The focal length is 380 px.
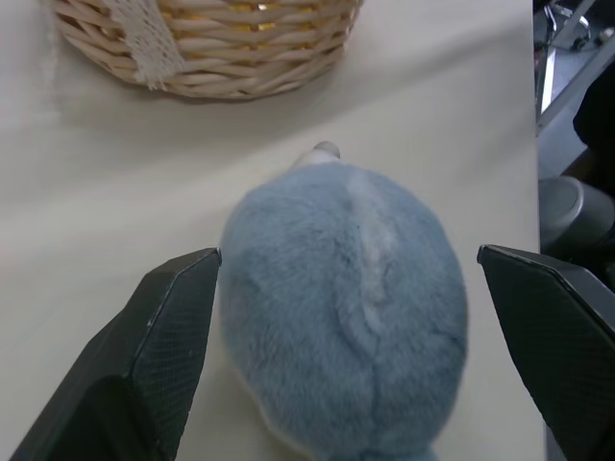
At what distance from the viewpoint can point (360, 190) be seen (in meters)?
0.099

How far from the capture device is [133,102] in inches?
7.53

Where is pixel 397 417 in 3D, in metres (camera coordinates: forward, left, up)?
(0.080, -0.019, -0.039)

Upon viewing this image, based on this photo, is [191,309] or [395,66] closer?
[191,309]

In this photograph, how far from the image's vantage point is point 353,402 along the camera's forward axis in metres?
0.079

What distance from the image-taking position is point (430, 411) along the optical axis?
0.082 m

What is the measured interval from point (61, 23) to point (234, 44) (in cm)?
8.7

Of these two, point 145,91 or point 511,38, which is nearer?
point 145,91

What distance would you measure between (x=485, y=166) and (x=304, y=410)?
181 millimetres

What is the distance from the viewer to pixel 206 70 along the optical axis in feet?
0.621

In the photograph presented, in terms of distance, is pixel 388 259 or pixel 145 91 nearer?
pixel 388 259

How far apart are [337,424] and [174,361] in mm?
37

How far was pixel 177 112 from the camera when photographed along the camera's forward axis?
0.631 ft

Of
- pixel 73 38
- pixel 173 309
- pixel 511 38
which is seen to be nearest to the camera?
pixel 173 309

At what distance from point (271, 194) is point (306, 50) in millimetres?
123

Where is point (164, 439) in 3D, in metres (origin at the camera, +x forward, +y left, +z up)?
(0.064, 0.024, -0.036)

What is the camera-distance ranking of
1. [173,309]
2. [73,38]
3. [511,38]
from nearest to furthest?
1. [173,309]
2. [73,38]
3. [511,38]

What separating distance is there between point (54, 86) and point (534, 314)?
0.226 meters

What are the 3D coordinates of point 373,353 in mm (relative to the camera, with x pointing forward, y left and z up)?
(81, -14, -26)

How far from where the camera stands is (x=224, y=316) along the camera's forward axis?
0.325 feet

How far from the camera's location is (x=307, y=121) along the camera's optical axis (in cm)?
20.6

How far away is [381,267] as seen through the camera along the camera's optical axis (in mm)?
87
